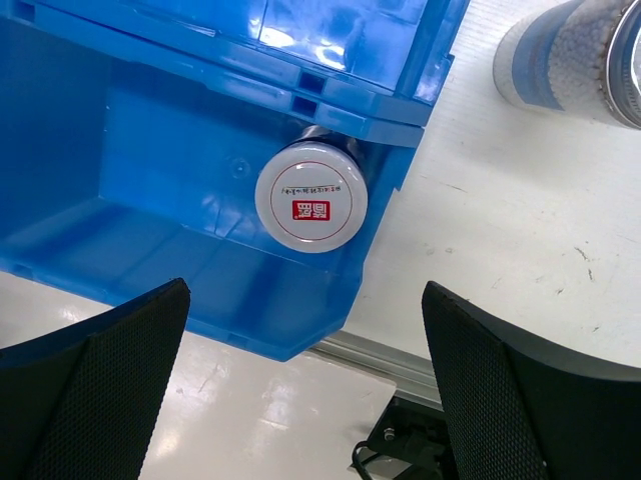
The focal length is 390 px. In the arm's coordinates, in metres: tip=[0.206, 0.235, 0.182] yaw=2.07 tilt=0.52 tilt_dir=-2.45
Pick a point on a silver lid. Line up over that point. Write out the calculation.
Silver lid: at (624, 54)
Spot straight below the gripper: (324, 228)
Offset right in the image ≈ 0.107 m
Offset up in the image ≈ 0.083 m
Image right, in the arm's axes = (cos(yaw), sin(yaw)) = (cos(2.07), sin(2.07)) = (-0.479, 0.878)
Image up, in the arm's axes = (-sin(yaw), cos(yaw)) = (-0.878, -0.479)
Move = offset right * image right + offset up * image up = 0.107 * (-0.479, 0.878) + 0.083 * (-0.878, -0.479) = (-0.124, 0.054) m
Target = tip + move = (0.206, 0.235) + (-0.124, 0.054) = (0.082, 0.289) m
Distance to move = sqrt((-0.124)^2 + 0.054^2) = 0.135 m
Lined up already (within 0.02 m)? 0.135 >= 0.02, so no
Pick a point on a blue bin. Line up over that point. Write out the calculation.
Blue bin: at (141, 132)
Spot straight below the gripper: (324, 228)
Offset right in the image ≈ -0.151 m
Offset up in the image ≈ 0.040 m
Image right, in the arm's axes = (cos(yaw), sin(yaw)) = (cos(2.07), sin(2.07)) = (-0.479, 0.878)
Image up, in the arm's axes = (-sin(yaw), cos(yaw)) = (-0.878, -0.479)
Move = offset right * image right + offset up * image up = -0.151 * (-0.479, 0.878) + 0.040 * (-0.878, -0.479) = (0.037, -0.152) m
Target = tip + move = (0.206, 0.235) + (0.037, -0.152) = (0.243, 0.083) m
Distance to move = sqrt(0.037^2 + (-0.152)^2) = 0.156 m
Lined up already (within 0.02 m)? 0.156 >= 0.02, so no
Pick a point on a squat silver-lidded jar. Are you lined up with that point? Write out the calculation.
Squat silver-lidded jar: at (568, 59)
Spot straight below the gripper: (324, 228)
Offset right in the image ≈ 0.104 m
Offset up in the image ≈ 0.084 m
Image right, in the arm's axes = (cos(yaw), sin(yaw)) = (cos(2.07), sin(2.07)) = (-0.479, 0.878)
Image up, in the arm's axes = (-sin(yaw), cos(yaw)) = (-0.878, -0.479)
Move = offset right * image right + offset up * image up = 0.104 * (-0.479, 0.878) + 0.084 * (-0.878, -0.479) = (-0.124, 0.051) m
Target = tip + move = (0.206, 0.235) + (-0.124, 0.051) = (0.082, 0.286) m
Distance to move = sqrt((-0.124)^2 + 0.051^2) = 0.134 m
Lined up (within 0.02 m)? 0.134 >= 0.02, so no
